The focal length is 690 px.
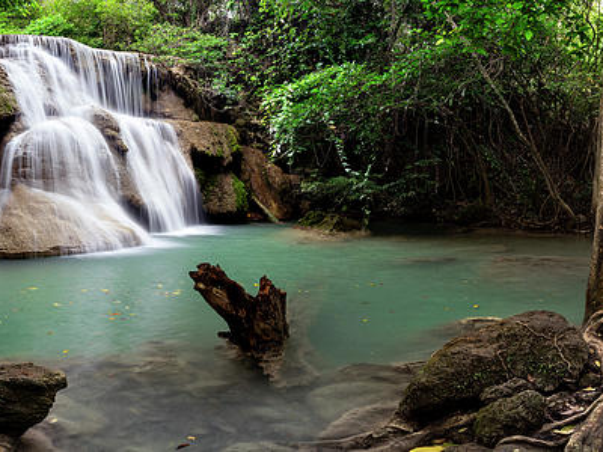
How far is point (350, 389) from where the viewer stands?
501 centimetres

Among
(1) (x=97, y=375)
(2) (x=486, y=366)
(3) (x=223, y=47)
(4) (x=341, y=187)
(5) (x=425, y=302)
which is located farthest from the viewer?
(3) (x=223, y=47)

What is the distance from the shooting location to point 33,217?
1127 centimetres

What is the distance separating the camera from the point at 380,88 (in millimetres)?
14091

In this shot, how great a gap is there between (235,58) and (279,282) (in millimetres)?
11733

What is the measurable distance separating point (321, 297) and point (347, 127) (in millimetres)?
8128

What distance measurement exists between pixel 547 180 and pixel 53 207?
9950 millimetres

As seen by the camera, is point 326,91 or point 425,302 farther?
point 326,91

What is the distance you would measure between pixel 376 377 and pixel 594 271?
186cm

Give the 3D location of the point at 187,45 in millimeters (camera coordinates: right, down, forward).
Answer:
(-3228, -5077, 19322)

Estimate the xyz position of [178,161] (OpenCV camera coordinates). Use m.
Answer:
(-2.86, -1.48, 15.86)

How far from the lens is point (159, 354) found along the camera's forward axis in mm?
5787

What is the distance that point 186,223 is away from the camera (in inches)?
622

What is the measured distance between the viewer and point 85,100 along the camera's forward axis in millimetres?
15696

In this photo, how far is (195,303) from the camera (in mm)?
7914

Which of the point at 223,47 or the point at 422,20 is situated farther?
the point at 223,47

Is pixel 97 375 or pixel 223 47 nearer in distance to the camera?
pixel 97 375

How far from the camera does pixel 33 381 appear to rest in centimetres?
382

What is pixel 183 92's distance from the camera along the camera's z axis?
60.4ft

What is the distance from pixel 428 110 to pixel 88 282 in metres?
9.51

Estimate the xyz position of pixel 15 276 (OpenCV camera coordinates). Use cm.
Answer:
(-394, 70, 924)

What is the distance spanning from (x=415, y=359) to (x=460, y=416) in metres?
1.76

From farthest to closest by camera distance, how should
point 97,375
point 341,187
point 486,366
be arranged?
point 341,187, point 97,375, point 486,366
